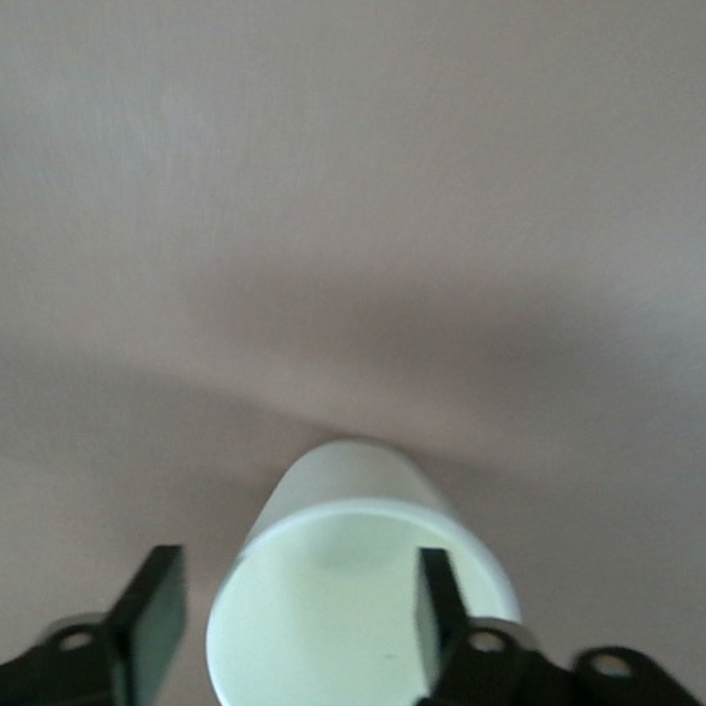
(1) How far is the cup at pixel (317, 674) in front of your fingers, counting only the direction they point? Use mm. A rough figure will do. Digits only.
Solution: 23
(2) Relative to the gripper's current aim, how far over and up or down is the cup at pixel (317, 674)? Use mm. A rough figure will do. Digits only. Positive means right and up.
Solution: (+4, -32)
